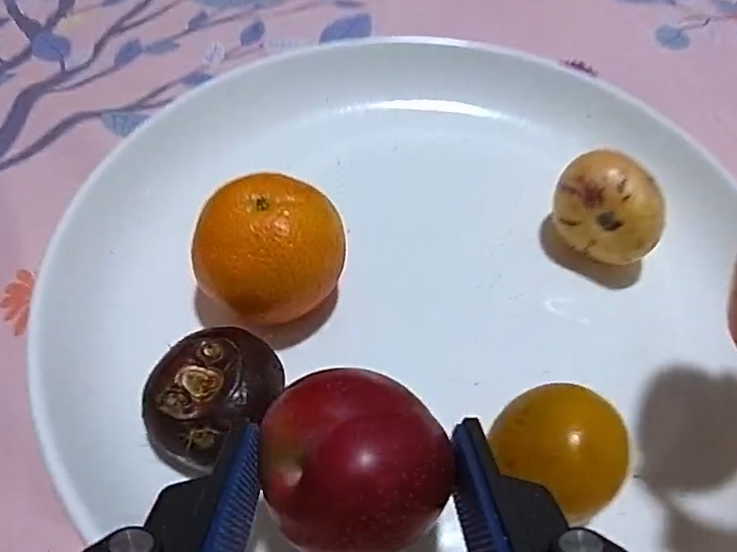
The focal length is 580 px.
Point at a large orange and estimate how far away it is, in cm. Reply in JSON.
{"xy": [270, 239], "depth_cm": 16.0}
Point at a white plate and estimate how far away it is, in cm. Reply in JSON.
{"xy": [437, 150], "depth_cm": 24.0}
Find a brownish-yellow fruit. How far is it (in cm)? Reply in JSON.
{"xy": [610, 205], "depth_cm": 17.9}
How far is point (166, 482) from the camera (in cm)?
14.5
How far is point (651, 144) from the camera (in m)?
0.218
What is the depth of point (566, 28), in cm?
33.7
